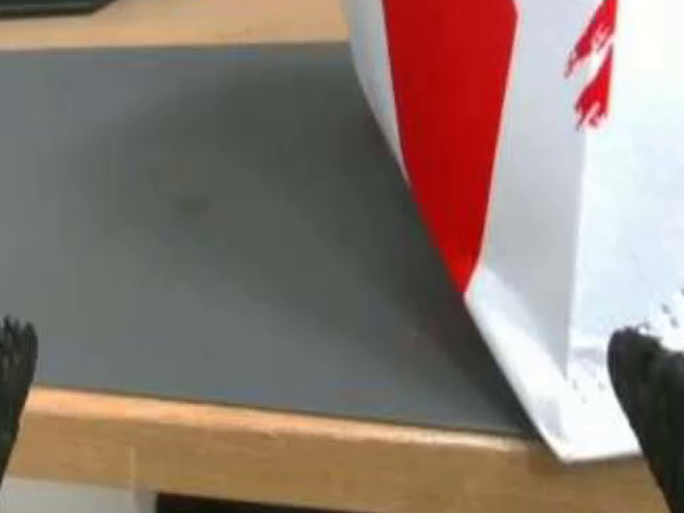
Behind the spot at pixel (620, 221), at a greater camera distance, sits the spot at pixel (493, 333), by 3 centimetres.
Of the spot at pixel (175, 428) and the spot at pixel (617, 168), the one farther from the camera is the spot at pixel (175, 428).
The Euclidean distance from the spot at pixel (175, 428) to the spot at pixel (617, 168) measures 14 centimetres.
